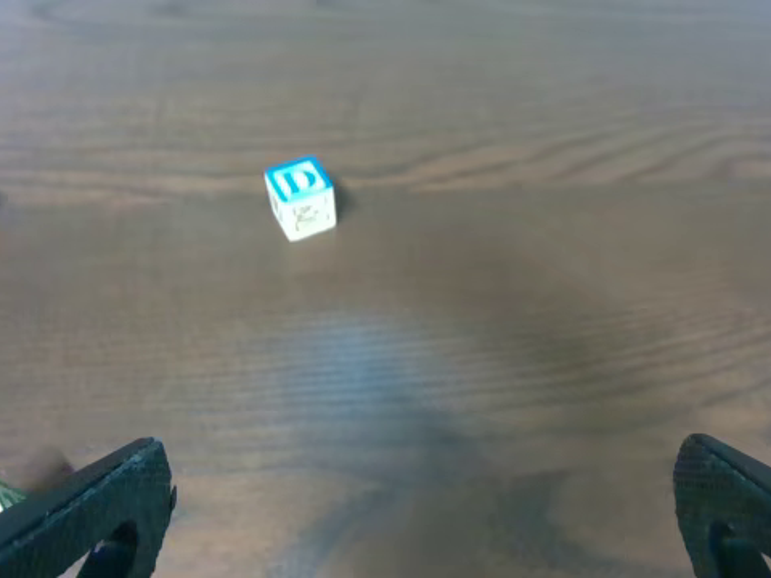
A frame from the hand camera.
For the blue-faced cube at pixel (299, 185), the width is 3.5 centimetres.
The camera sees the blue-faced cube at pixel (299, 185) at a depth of 28.3 centimetres.
